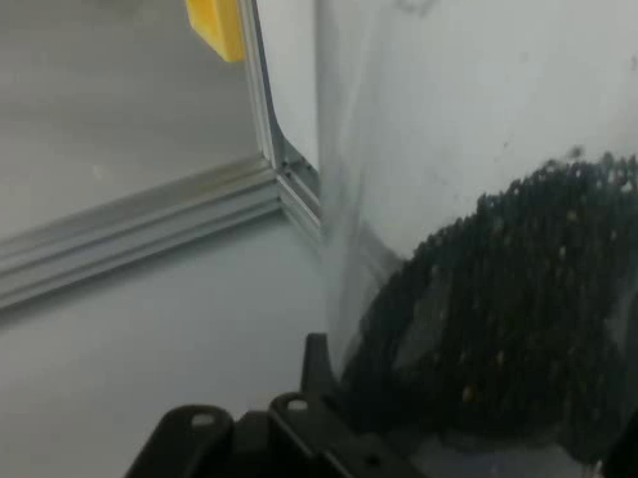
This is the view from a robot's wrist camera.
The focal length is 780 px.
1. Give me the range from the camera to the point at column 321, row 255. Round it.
Roughly 0.90 m from the viewpoint.
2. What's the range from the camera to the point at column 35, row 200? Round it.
Depth: 1.05 m.
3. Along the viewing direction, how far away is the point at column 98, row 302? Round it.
Somewhere near 0.87 m.
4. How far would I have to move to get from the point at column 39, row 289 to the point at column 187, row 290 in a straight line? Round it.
Roughly 0.17 m.
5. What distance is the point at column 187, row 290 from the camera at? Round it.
0.88 m, roughly.
